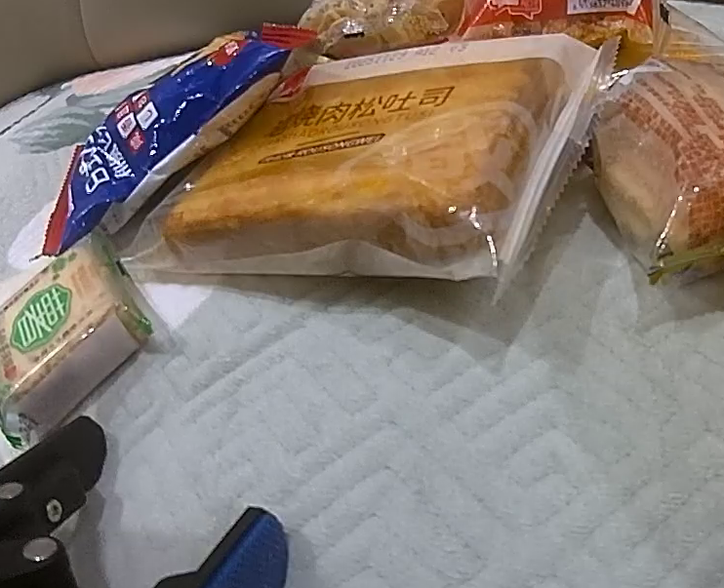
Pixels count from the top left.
Q1. Which is the far one, the surface at (x=601, y=334) or the surface at (x=209, y=140)?
A1. surface at (x=209, y=140)

Q2. Let me know the depth of the surface at (x=710, y=271). [cm]
A2. 15.4

Q3. Hey, which is nearer the camera, the surface at (x=119, y=179) or the surface at (x=128, y=459)?
A3. surface at (x=128, y=459)

Q4. the depth at the surface at (x=451, y=421), in cm?
A4. 14.0

Q5. How far away from the viewer does the surface at (x=350, y=12) sit, in cm?
A5. 24.9

Q6. What is the Euclidean distance between the surface at (x=710, y=271) and the surface at (x=601, y=334), in cm?
A6. 4.3

Q7. What distance is there between the surface at (x=209, y=140) and the surface at (x=451, y=421), in cm?
A7. 12.7

